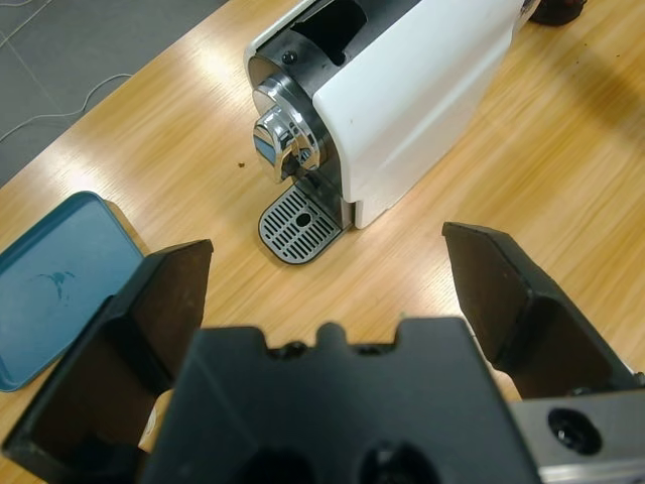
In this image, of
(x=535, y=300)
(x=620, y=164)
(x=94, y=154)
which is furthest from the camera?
(x=94, y=154)

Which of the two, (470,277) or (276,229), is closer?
(470,277)

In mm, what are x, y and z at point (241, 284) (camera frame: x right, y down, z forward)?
(-107, 29, 365)

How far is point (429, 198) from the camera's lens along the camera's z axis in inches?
14.65

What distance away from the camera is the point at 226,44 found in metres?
0.447

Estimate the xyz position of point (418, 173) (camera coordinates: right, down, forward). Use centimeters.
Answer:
(10.5, -10.3, 35.2)

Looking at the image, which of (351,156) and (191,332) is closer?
(191,332)

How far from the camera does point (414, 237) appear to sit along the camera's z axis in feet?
1.190

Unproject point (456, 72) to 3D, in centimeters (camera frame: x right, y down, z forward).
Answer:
(9.3, -13.9, 21.9)

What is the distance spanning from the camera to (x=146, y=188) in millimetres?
403

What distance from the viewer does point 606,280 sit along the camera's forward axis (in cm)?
33.5

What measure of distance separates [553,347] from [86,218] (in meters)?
0.503

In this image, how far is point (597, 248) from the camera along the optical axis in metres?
0.344

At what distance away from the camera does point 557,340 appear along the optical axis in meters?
0.072

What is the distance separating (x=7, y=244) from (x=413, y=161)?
1.777ft

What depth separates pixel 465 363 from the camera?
2.01 inches

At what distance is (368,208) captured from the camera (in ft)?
1.021

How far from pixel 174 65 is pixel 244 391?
1.813 feet

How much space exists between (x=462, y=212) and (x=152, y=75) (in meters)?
0.487

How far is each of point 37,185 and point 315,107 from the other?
478 mm

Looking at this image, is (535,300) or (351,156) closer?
(535,300)

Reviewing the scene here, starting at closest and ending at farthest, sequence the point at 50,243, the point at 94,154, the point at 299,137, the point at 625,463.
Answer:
the point at 625,463, the point at 299,137, the point at 50,243, the point at 94,154

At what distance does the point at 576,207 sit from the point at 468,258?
360 millimetres
